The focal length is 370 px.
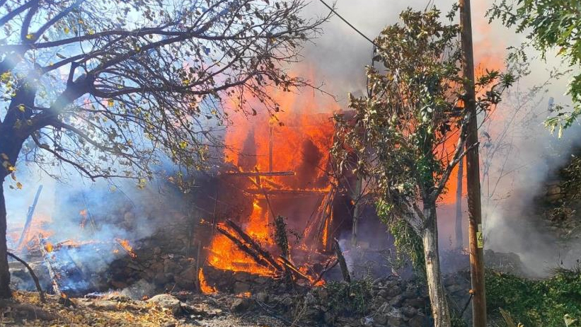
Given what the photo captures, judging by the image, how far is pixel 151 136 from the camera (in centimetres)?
729

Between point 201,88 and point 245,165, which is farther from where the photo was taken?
point 245,165

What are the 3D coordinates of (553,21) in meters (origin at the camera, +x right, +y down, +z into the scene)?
(3.95, -2.13, 5.60)

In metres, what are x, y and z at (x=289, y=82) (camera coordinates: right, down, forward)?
(-0.03, -1.71, 7.90)

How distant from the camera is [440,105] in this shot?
7135 mm

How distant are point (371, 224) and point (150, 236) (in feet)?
37.2

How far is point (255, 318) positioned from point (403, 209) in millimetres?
5479

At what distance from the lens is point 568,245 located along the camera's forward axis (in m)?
17.1

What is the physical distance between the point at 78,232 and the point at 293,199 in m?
11.4

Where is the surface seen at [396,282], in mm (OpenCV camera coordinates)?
(3519, 3926, 12227)

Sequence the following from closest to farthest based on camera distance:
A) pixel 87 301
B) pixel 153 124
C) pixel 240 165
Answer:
1. pixel 153 124
2. pixel 87 301
3. pixel 240 165

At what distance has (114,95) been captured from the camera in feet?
25.2

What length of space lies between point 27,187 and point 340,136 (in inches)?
985

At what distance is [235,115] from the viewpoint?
25179 millimetres

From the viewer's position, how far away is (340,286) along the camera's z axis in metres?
11.9

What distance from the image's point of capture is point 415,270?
37.7ft

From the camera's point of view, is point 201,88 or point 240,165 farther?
point 240,165

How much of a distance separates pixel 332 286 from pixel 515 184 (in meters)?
14.6

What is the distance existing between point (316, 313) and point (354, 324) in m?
1.10

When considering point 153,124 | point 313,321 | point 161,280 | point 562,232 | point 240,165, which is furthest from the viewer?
point 240,165

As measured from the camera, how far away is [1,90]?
749cm

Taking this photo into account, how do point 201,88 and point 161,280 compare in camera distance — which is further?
point 161,280

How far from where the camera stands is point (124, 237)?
1787 centimetres
